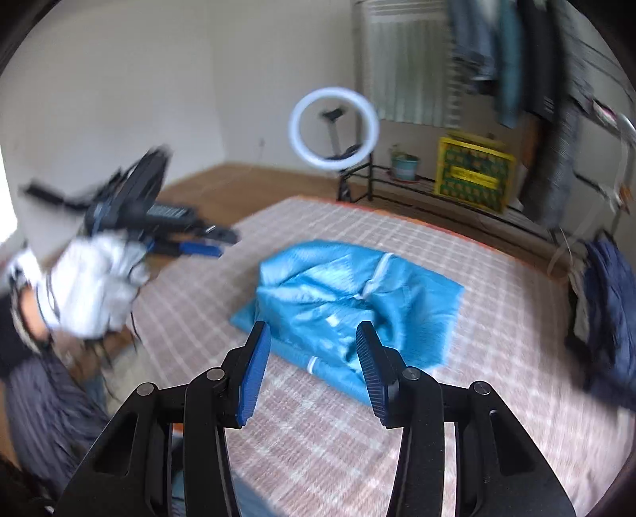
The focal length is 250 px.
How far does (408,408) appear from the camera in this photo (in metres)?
0.065

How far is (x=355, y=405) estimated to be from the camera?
0.863 ft

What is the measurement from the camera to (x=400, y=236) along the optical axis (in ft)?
1.862

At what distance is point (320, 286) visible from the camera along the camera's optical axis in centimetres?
36.1

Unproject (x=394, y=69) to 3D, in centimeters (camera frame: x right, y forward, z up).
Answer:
(36.2, 80.0, 87.4)

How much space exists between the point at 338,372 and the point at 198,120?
264.6 centimetres

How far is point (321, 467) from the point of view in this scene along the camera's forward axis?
20.1 cm

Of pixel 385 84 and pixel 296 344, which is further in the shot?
pixel 385 84

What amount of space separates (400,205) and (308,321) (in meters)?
1.267

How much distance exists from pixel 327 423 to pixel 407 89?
118.9 centimetres

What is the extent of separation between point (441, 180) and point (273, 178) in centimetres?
134.2

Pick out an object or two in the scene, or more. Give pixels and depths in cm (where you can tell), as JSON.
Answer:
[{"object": "ring light", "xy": [334, 123]}, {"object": "yellow crate", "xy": [473, 175], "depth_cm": 79.6}, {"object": "clothes rack", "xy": [598, 115]}, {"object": "dark navy jacket", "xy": [608, 310]}]

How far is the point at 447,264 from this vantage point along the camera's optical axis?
0.470 meters

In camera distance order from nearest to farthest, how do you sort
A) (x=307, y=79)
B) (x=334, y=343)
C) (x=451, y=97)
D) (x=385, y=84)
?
(x=334, y=343), (x=451, y=97), (x=385, y=84), (x=307, y=79)

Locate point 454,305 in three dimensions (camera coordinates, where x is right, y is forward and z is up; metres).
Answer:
(0.196, 0.299, -0.057)

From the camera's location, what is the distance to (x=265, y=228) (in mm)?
649

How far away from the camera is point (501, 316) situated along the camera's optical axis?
0.343 meters
